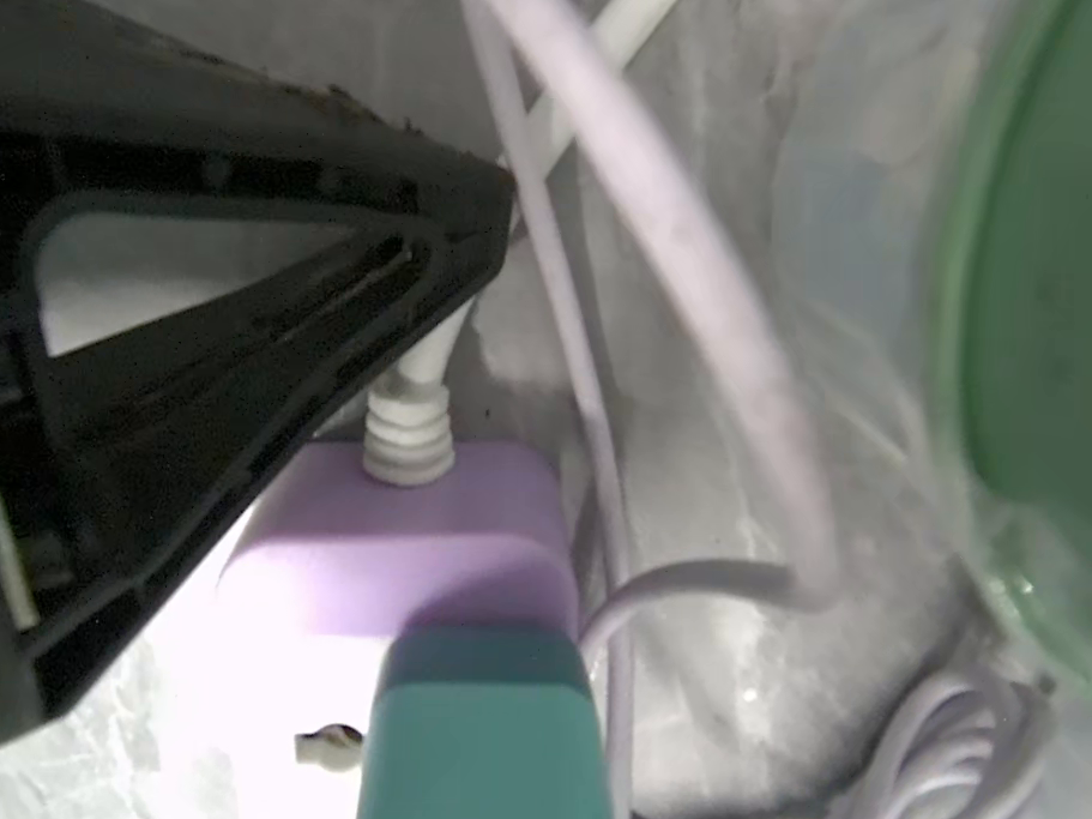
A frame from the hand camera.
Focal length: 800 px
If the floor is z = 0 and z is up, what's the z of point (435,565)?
About 2.9 centimeters.
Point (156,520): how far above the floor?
About 4.1 centimeters.
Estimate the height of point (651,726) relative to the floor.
About 0.0 centimeters.
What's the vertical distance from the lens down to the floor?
About 12.1 centimeters.
